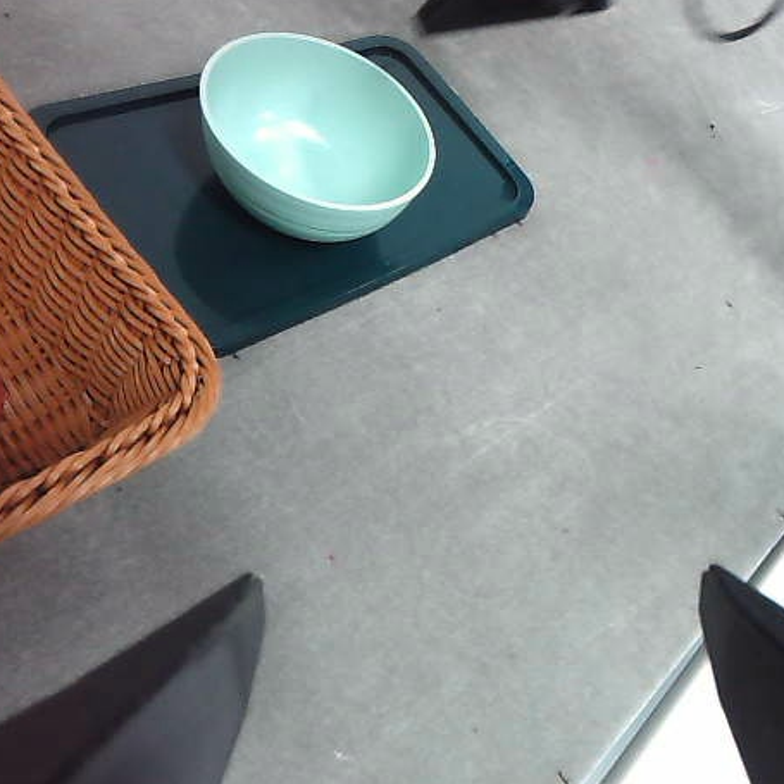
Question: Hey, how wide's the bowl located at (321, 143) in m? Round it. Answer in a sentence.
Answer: Side to side, the width of the bowl located at (321, 143) is about 0.12 m.

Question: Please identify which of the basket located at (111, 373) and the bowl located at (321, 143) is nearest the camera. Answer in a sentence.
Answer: Measured from the camera, the closer of the basket located at (111, 373) and the bowl located at (321, 143) is the basket.

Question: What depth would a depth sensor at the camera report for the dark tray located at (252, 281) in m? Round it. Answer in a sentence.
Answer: In camera coordinates, the dark tray located at (252, 281) has a depth of 0.40 m.

